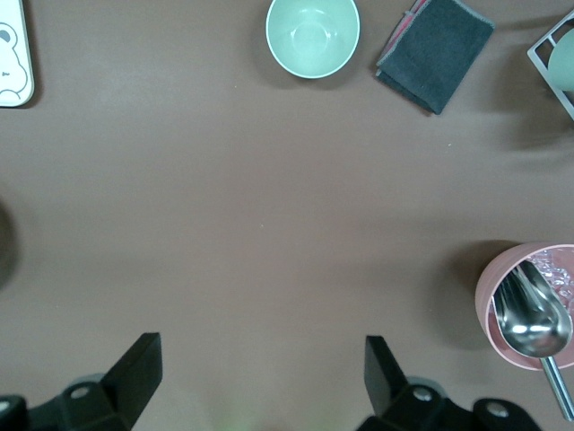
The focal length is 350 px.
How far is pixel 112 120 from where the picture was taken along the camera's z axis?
0.511 m

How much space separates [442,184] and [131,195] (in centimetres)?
48.4

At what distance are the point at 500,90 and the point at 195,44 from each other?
448mm

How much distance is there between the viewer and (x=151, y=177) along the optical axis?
0.530 metres

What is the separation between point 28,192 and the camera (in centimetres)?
53.4

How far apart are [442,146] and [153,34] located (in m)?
0.451

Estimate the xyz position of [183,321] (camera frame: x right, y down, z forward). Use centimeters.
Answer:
(-17.9, 17.8, 58.6)

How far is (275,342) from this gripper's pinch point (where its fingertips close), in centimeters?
46.1

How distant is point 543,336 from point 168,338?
590 mm

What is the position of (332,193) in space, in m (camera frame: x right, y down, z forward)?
(0.067, -0.036, 0.540)

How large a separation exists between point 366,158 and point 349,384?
0.400 m

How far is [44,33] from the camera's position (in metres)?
0.483

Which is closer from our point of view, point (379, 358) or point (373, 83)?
point (379, 358)

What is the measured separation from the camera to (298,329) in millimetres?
593

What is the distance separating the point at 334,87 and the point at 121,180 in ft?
1.151

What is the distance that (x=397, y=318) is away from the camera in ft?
1.934

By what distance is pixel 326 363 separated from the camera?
60.8cm

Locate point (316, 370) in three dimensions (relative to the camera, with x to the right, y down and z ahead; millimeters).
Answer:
(47, 271, 611)

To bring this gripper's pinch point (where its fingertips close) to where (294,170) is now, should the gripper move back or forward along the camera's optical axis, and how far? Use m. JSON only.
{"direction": "forward", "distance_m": 0.367}

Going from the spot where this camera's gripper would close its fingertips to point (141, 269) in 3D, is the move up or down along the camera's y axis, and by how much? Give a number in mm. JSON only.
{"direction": "down", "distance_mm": 26}

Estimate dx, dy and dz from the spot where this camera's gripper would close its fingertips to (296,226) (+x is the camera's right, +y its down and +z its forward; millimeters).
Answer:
(22, -44, 387)

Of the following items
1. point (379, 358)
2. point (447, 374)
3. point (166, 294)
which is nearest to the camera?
point (379, 358)

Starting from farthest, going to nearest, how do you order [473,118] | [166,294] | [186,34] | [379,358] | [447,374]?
[447,374] > [166,294] > [473,118] > [186,34] > [379,358]

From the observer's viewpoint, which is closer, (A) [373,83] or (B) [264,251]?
(A) [373,83]

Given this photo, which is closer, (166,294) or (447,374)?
(166,294)

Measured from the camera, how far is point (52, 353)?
597mm

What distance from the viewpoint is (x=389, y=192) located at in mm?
540
